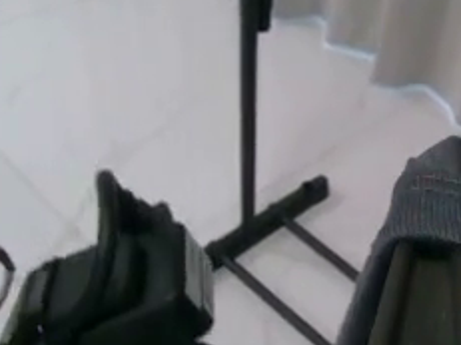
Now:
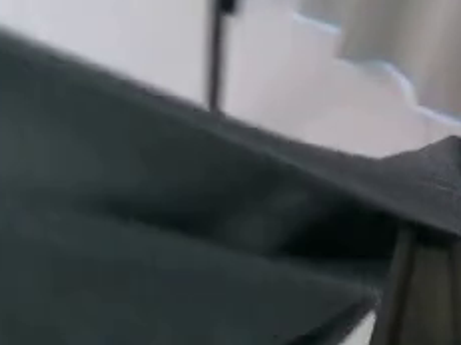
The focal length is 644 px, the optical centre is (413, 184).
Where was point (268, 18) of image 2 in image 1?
[300, 51]
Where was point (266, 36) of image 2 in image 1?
[299, 70]
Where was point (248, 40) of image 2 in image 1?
[279, 74]
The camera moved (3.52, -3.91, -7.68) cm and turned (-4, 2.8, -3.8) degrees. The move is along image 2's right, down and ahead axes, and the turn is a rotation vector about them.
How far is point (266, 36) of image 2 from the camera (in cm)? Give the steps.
Match in image 1: (299, 70)
Lens distortion: small
Corrected for the turn = (299, 70) rotated by (4, -2.8, 3.8) degrees = (274, 13)
Parallax in y = 13 - 36 = -23 px
Pixels from centre = 13 - 184 = -171 px
Depth = (focal length · move down - pixels from centre · move ahead) / parallax = (644 · (-3.91) - (-171) · (-7.68)) / (-23) = (-2518.04 - 1313.28) / (-23) = -3831.32 / (-23) = 166.6 cm
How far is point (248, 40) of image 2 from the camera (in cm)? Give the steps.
Match in image 1: (279, 74)
Lens distortion: small
Corrected for the turn = (279, 74) rotated by (4, -2.8, 3.8) degrees = (253, 16)
Parallax in y = 16 - 40 = -24 px
Pixels from centre = 16 - 184 = -168 px
Depth = (focal length · move down - pixels from centre · move ahead) / parallax = (644 · (-3.91) - (-168) · (-7.68)) / (-24) = (-2518.04 - 1290.24) / (-24) = -3808.28 / (-24) = 158.7 cm
